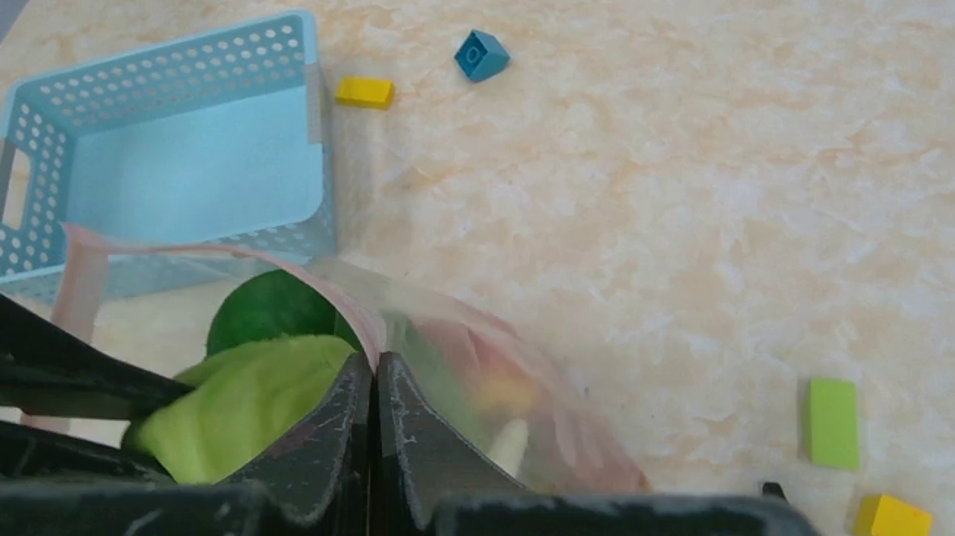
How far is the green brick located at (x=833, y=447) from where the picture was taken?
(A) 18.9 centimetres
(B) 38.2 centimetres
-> (B) 38.2 centimetres
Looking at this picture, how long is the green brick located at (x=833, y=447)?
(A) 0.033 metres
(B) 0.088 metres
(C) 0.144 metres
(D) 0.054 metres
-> (D) 0.054 metres
